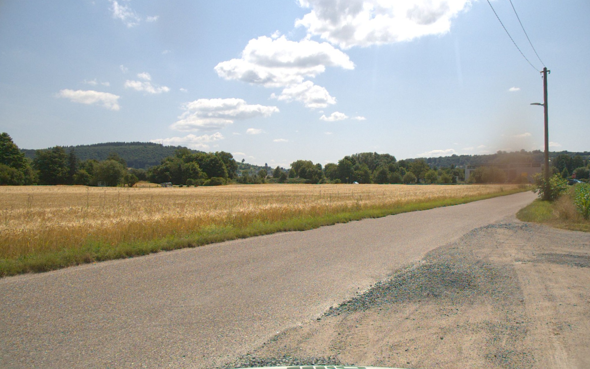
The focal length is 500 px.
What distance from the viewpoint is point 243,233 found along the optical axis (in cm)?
1241

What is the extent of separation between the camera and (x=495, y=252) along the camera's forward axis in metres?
10.3

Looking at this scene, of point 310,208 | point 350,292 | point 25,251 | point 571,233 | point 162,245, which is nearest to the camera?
point 350,292

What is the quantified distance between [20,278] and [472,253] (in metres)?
8.16

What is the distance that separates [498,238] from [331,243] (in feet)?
14.4

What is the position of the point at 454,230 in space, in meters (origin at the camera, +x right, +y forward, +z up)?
(4.75, 14.72, -1.29)

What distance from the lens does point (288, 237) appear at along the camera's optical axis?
12.5 m

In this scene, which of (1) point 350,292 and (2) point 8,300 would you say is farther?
(1) point 350,292

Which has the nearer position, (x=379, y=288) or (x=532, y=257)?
(x=379, y=288)

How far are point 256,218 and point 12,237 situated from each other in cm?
632

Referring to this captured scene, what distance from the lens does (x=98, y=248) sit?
903 cm

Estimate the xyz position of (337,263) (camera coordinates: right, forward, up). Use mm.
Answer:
(752, 8805, -1335)

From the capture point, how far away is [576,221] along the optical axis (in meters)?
15.9

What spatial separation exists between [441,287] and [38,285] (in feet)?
18.4

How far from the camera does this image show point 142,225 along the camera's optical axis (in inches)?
457

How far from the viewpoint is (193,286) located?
6.77m

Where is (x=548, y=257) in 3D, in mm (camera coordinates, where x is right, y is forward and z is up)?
(4838, 9423, -1333)

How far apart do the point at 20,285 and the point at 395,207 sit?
18.4 m

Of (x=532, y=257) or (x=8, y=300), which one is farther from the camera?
(x=532, y=257)

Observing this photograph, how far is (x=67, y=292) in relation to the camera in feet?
21.0

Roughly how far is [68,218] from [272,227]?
5131 mm

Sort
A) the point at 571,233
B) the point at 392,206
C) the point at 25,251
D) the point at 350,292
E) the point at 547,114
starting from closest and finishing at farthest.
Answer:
the point at 350,292 < the point at 25,251 < the point at 571,233 < the point at 392,206 < the point at 547,114

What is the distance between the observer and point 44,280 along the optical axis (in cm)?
728
